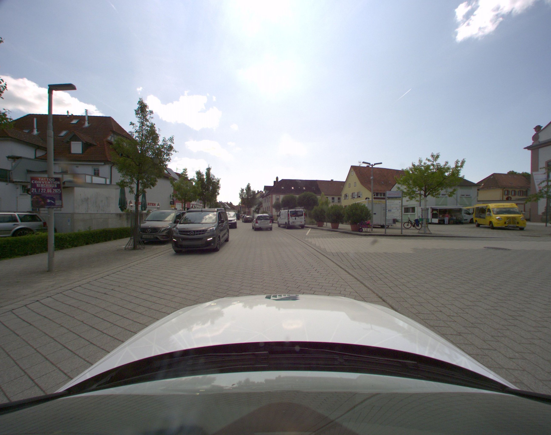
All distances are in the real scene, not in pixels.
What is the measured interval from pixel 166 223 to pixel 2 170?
67.8ft

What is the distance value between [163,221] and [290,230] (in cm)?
1117

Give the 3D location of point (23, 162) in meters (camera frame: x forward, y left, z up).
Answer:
(20.42, 25.32, 5.29)

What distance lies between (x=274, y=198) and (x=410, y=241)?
4692cm

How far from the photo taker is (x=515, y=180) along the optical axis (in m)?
62.3

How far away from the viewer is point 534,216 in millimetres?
30942

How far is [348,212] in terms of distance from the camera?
15.1 meters

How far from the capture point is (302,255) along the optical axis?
8037 mm

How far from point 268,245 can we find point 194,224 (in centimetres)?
372

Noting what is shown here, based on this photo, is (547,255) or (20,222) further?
(20,222)

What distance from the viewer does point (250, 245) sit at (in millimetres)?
10742

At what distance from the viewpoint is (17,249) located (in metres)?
7.50

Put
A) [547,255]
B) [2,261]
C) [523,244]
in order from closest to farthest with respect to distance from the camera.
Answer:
[2,261]
[547,255]
[523,244]

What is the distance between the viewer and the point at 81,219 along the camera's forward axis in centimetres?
1126

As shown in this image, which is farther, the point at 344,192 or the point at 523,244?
the point at 344,192

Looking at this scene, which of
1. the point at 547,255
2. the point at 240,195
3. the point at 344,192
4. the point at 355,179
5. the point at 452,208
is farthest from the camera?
the point at 240,195

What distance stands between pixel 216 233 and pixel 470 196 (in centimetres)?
4144

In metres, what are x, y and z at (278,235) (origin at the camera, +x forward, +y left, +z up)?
(15.78, 0.06, -1.44)

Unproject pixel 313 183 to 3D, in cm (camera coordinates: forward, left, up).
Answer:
(6180, -1010, 981)

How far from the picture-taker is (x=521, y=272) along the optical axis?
5249mm

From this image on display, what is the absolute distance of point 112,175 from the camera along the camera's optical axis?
946 inches

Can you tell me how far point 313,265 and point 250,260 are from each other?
2.25 metres

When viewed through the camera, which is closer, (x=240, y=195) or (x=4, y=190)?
(x=4, y=190)
